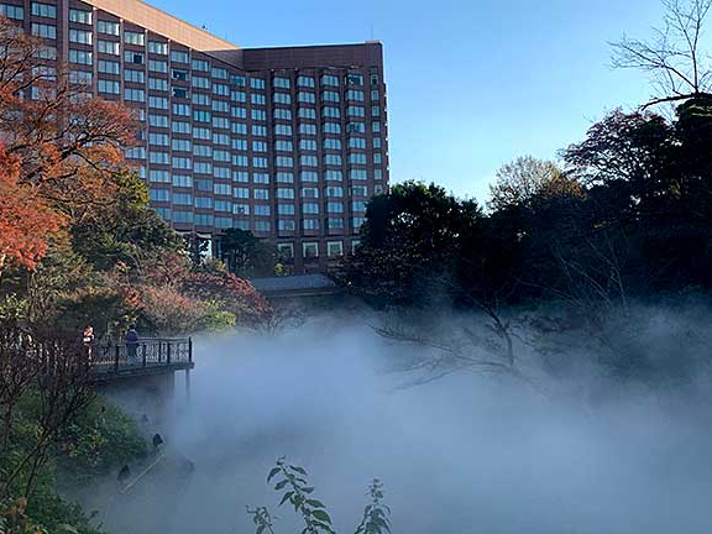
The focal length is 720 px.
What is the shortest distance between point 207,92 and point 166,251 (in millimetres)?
45644

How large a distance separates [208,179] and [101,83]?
14392 millimetres

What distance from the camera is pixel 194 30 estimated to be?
78.9 metres

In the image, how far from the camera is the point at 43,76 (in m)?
26.8

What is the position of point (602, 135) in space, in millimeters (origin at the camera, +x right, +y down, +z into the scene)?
(10507, -5608, 30351)

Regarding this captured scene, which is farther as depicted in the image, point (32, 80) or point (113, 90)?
point (113, 90)

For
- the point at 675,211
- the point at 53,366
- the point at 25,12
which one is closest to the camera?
the point at 53,366

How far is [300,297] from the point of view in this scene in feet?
159

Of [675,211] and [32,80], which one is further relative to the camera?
[32,80]

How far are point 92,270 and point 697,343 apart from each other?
26.2 m

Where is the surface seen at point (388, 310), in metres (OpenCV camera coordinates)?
(1.53, 2.05, 33.41)

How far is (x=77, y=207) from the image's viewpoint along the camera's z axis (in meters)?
27.4

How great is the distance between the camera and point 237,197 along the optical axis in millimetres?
79852

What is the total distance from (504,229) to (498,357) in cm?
781

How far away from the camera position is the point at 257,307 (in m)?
35.6

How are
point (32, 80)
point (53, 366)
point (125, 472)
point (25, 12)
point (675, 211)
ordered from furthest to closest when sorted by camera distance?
point (25, 12), point (32, 80), point (675, 211), point (125, 472), point (53, 366)

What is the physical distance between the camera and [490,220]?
101 feet

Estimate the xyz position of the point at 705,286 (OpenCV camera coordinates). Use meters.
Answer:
(9.44, 0.52, 19.20)

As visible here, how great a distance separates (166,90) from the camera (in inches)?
2908

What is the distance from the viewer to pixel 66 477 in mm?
11559

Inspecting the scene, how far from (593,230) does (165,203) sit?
56.4 m

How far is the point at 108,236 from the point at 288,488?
79.3 feet

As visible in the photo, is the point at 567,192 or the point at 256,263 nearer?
the point at 567,192
